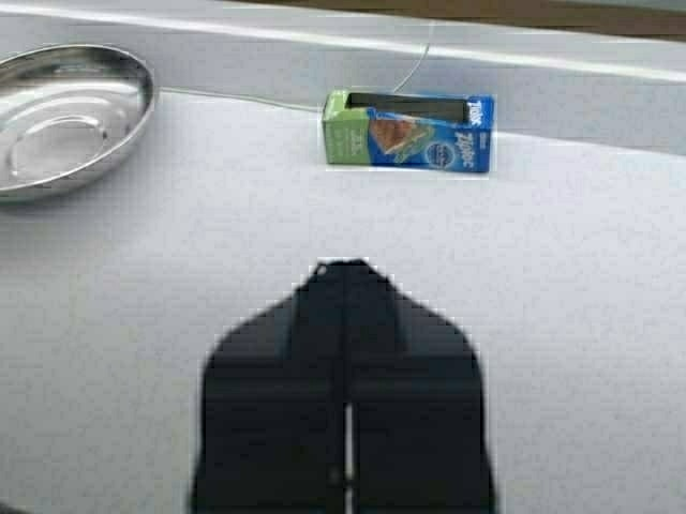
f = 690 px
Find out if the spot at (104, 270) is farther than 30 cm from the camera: yep
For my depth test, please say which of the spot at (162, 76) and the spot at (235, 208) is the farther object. spot at (162, 76)
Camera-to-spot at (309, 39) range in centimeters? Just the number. 72.2
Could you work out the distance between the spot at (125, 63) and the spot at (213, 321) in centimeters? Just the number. 35.6
